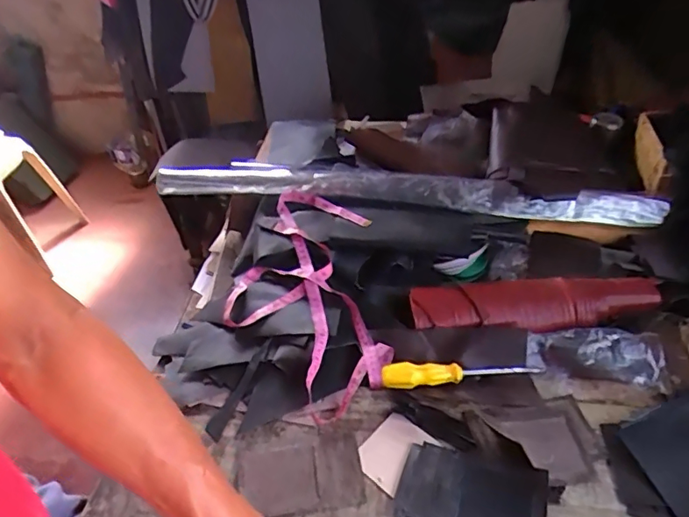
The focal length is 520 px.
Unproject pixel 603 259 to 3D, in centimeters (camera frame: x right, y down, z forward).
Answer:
(37.5, 0.2, 75.4)

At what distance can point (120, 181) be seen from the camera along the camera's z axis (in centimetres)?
260.5

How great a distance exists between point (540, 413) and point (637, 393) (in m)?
0.125

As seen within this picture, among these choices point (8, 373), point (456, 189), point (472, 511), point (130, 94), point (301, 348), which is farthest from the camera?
point (130, 94)

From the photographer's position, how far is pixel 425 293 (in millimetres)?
696

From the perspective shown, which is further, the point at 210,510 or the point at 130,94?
the point at 130,94

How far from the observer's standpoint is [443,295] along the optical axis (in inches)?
27.11

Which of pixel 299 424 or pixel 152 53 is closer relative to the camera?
pixel 299 424

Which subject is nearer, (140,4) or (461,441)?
(461,441)

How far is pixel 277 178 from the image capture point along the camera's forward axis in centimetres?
87.9

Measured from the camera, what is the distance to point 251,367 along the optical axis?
635 millimetres

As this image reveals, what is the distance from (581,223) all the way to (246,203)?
1.809ft

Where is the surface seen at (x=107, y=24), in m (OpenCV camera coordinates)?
(-0.801, -0.789, 1.759)

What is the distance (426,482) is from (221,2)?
1499mm

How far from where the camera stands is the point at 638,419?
0.552 m

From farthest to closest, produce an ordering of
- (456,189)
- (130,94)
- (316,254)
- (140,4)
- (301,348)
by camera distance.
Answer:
(130,94) > (140,4) > (456,189) > (316,254) > (301,348)

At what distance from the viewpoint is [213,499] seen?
377mm

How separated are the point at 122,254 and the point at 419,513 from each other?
2160 millimetres

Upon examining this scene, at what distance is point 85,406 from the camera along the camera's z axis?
0.363m

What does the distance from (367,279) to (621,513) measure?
1.270ft

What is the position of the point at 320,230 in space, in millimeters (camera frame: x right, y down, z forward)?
(-36, -41, 769)

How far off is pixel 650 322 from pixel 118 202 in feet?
7.894

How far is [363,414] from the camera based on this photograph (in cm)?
59.7
